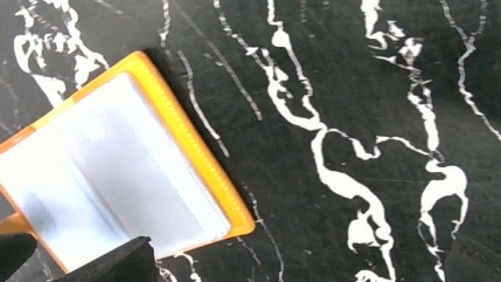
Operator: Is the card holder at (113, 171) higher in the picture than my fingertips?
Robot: Yes
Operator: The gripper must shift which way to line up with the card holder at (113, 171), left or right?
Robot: Left
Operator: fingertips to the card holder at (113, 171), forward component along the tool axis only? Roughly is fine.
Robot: Approximately 10 centimetres
